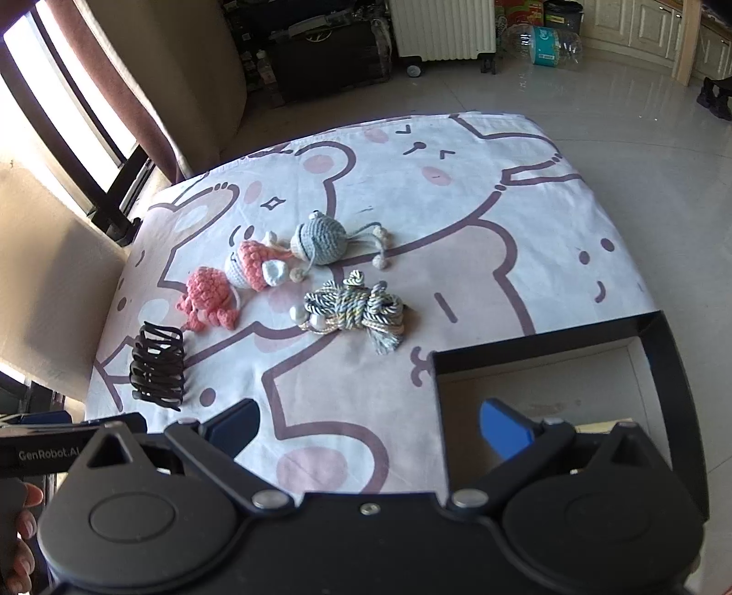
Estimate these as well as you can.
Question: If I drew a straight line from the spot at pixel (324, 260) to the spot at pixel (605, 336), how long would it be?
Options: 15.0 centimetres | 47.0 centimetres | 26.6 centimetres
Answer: 26.6 centimetres

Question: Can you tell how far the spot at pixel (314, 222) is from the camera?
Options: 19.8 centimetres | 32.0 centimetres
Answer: 32.0 centimetres

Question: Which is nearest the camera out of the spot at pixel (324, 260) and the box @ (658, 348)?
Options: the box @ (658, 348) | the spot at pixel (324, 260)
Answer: the box @ (658, 348)

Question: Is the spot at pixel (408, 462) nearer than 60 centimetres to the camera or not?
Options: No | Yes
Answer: Yes

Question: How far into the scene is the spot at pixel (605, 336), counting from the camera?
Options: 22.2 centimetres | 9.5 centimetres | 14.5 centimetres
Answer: 22.2 centimetres

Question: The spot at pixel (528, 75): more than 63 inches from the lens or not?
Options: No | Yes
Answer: No

